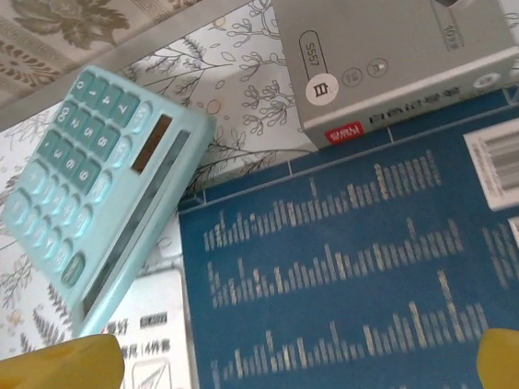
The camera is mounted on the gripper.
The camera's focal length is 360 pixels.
Query: If a spotlight sweeping sideways lit the blue book at <366, 295> first and then the teal calculator at <99, 176>, which way was it moving, left or right?
Result: left
Query: Turn the picture a quarter turn counterclockwise: would the blue book at <366, 295> be above or below the teal calculator at <99, 176>?
Result: above
Query: In a horizontally flipped print of this photo, which half, left or right, should you tell a friend to check for the part of the grey box at <394, 56>?
Result: left
